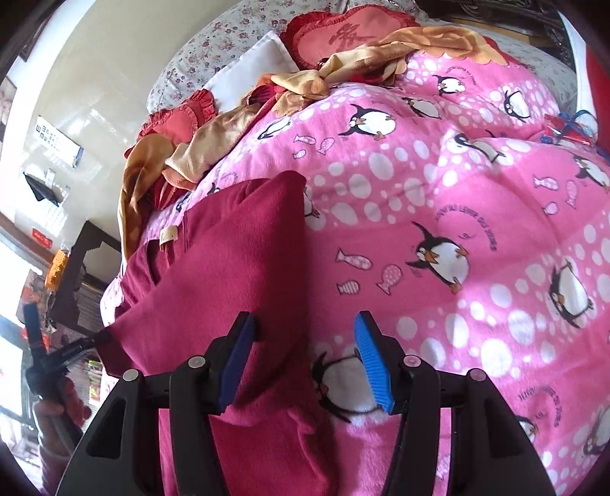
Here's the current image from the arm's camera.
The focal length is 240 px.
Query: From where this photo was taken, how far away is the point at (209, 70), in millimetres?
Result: 572 mm
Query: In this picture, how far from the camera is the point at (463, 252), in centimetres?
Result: 12.8 cm
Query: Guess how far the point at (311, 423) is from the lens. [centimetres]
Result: 11.0 cm
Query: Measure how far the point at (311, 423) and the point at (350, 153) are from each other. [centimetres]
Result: 19.9 cm
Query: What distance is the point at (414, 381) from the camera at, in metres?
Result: 0.060 m
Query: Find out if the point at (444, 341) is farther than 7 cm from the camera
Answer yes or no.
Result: yes
